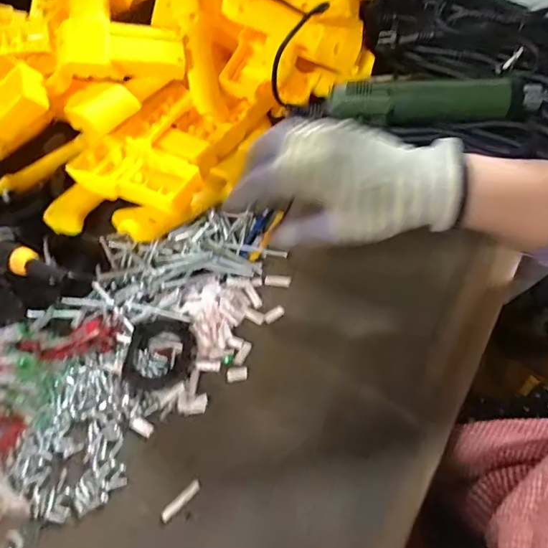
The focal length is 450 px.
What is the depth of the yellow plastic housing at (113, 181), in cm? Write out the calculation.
Edge pixels: (49, 206), (202, 182)
True size ≈ 14.7 cm
Size in pixels = √((202 − 49)² + (206 − 182)²) = 155 px
Depth = focal length × true size ÷ size in pixels = 450 × 14.7 ÷ 155 = 42.7 cm
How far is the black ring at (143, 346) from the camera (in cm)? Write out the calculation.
Edge pixels: (125, 354), (195, 354)
True size ≈ 5.7 cm
Size in pixels = 195 − 125 = 70 px
Depth = focal length × true size ÷ size in pixels = 450 × 5.7 ÷ 70 = 36.6 cm
